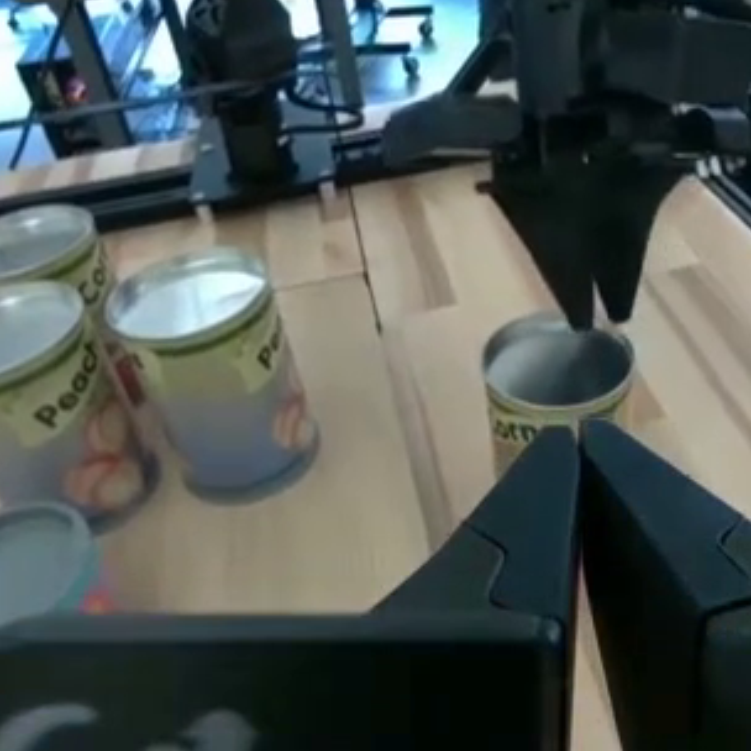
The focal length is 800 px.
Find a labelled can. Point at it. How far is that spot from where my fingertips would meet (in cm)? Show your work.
Where the fingertips would meet: at (571, 457), depth ≈ 11.0 cm
Labelled can: at (188, 312), depth ≈ 32.5 cm
Ahead = object depth − fingertip depth = 32.5 − 11.0 = 21.5 cm
Right of the fingertips ≈ -13.5 cm
Down from the fingertips ≈ -2.1 cm
Distance = √(ahead² + right² + down²) = √(21.5² + (-13.5)² + (-2.1)²) = 25.5 cm
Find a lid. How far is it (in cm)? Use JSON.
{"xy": [20, 319], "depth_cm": 33.2}
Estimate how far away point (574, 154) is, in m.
0.33
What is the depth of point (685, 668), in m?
0.06
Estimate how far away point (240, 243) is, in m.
0.66
